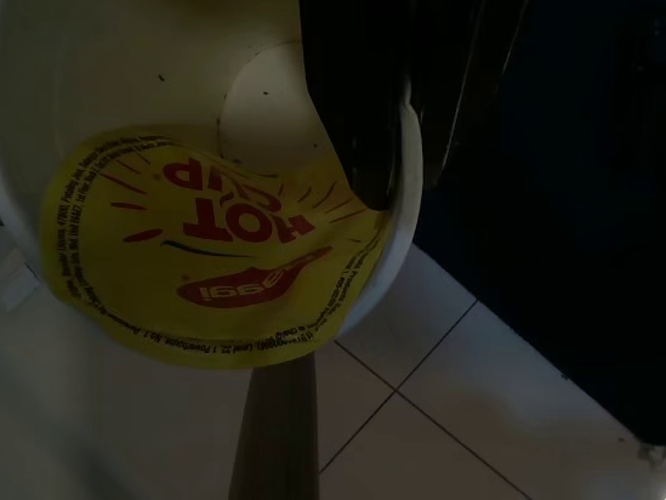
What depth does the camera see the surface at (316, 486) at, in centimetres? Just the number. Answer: 25.9
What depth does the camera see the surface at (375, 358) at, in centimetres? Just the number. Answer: 71.6
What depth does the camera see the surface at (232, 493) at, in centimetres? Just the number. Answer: 25.0
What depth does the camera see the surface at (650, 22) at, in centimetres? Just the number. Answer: 61.6
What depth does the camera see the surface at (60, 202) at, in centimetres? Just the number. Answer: 10.3
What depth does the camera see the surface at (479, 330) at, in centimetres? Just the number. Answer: 69.3
